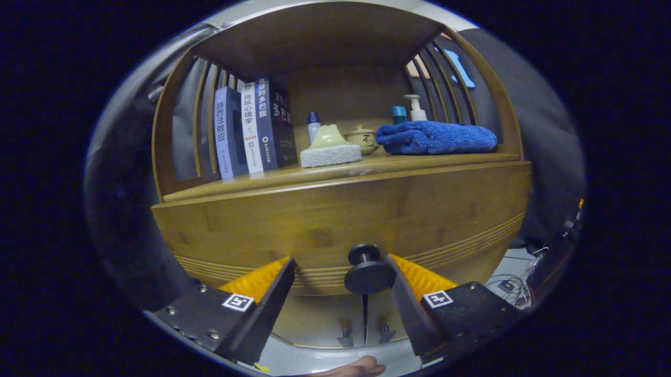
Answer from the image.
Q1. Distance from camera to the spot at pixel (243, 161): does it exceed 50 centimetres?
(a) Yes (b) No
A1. b

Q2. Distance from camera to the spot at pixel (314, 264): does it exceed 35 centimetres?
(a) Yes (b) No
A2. b

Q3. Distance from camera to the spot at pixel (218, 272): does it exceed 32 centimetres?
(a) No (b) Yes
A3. a

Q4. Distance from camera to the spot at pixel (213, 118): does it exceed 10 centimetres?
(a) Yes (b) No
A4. a

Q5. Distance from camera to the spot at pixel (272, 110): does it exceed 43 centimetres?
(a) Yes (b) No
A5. b

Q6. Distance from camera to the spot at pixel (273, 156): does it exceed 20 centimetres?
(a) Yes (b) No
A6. a

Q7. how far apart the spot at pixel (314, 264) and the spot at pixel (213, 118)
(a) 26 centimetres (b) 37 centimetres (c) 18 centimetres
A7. b

